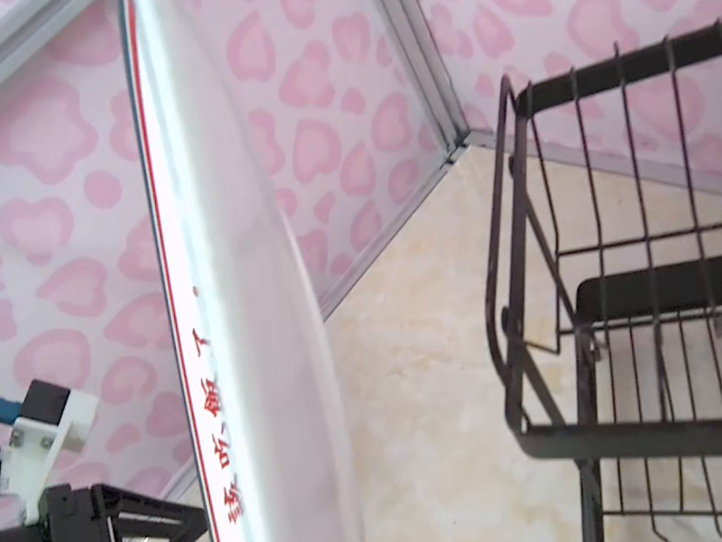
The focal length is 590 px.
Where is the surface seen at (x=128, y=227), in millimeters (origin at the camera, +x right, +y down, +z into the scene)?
(-240, -40, 600)

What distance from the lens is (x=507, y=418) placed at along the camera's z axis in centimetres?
22.3

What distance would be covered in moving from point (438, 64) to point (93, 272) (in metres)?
0.468

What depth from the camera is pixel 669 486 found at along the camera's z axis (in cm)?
40.9

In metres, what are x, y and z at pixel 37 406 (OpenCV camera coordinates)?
(-0.199, 0.078, 0.355)

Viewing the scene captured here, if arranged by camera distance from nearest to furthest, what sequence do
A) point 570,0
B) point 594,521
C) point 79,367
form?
point 594,521 → point 570,0 → point 79,367

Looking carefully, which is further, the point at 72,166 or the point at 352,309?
the point at 352,309

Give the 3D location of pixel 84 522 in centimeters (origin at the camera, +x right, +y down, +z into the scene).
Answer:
(-16.1, 13.7, 33.4)

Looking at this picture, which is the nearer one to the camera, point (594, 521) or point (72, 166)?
point (594, 521)

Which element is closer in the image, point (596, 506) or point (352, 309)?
point (596, 506)

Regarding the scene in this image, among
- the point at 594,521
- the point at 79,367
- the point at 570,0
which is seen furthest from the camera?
the point at 79,367

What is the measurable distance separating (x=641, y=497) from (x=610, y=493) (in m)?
0.021

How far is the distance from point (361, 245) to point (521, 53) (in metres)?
0.297

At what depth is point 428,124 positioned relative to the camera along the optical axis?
803mm

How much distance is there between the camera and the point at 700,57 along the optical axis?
0.302 meters

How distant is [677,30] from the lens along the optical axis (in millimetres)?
497

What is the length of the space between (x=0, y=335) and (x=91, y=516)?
29.2 cm

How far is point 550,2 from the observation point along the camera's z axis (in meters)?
0.567

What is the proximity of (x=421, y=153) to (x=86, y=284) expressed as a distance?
0.455 metres

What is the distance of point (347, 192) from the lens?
75.7 cm

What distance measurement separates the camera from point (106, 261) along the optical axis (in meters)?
0.597

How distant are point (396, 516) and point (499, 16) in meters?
0.478

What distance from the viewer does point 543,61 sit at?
24.67 inches
